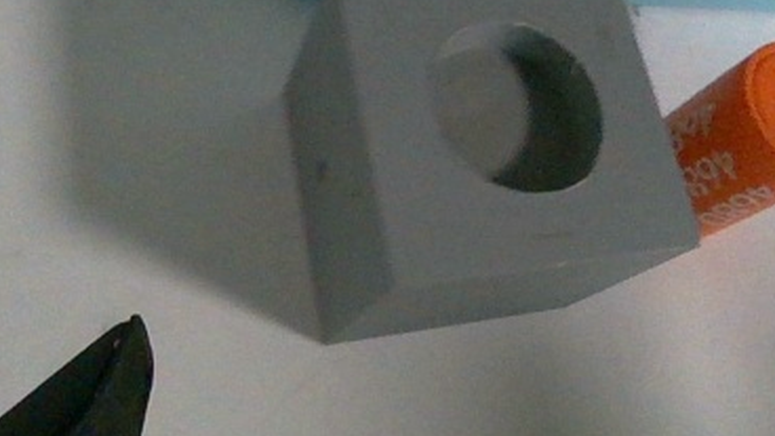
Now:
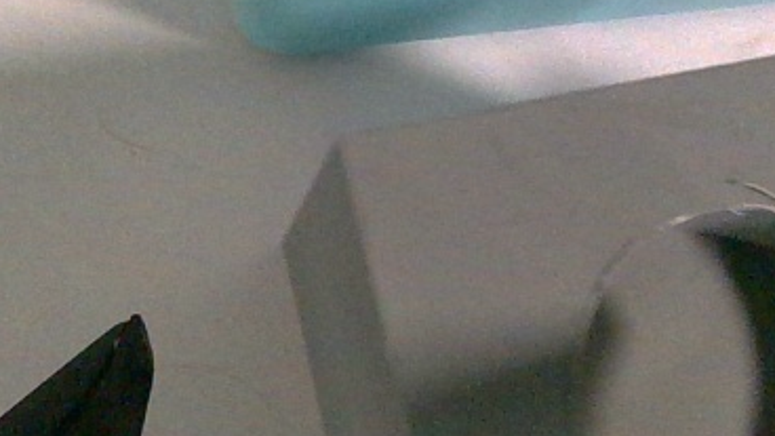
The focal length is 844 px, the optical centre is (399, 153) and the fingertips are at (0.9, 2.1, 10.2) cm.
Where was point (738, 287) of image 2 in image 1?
[523, 82]
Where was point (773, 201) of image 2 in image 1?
[535, 25]
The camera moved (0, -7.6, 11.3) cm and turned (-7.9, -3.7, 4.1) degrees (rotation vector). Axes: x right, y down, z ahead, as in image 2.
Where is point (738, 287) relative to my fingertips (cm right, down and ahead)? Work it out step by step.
Same point in image 1: (523, 82)
Lens distortion: small
With the camera's turn undone = (523, 82) rotated by (7.9, 3.7, -4.1) degrees = (573, -50)
Parallax in y = -50 - 287 = -337 px
Pixels from centre = -50 - 153 = -203 px
Depth = (focal length * move down - pixels from centre * move ahead) / parallax = (844 * (-7.6) - (-203) * 11.3) / (-337) = (-6414.4 - (-2293.9)) / (-337) = -4120.5 / (-337) = 12.2 cm
Right of the camera = (x - centre x) * depth / focal length = (738 - 399) * 12.2 / 844 = 4.9 cm
Down from the camera = (y - centre y) * depth / focal length = (287 - 153) * 12.2 / 844 = 1.9 cm
Offset = (right, down, depth) - fingertips = (4.9, 1.9, 12.2) - (0.9, 2.1, 10.2) = (4.0, -0.2, 2.0) cm
Between the fingers? no
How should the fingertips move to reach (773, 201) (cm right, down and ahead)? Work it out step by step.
Same point in image 1: (535, 25)
Lens distortion: small
With the camera's turn undone = (535, 25) rotated by (7.9, 3.7, -4.1) degrees = (583, -112)
Parallax in y = -112 - 201 = -313 px
Pixels from centre = -112 - 153 = -265 px
Depth = (focal length * move down - pixels from centre * move ahead) / parallax = (844 * (-7.6) - (-265) * 11.3) / (-313) = (-6414.4 - (-2994.5)) / (-313) = -3419.9 / (-313) = 10.9 cm
Right of the camera = (x - centre x) * depth / focal length = (773 - 399) * 10.9 / 844 = 4.8 cm
Down from the camera = (y - centre y) * depth / focal length = (201 - 153) * 10.9 / 844 = 0.6 cm
Offset = (right, down, depth) - fingertips = (4.8, 0.6, 10.9) - (0.9, 2.1, 10.2) = (3.9, -1.5, 0.7) cm
Between the fingers? maybe
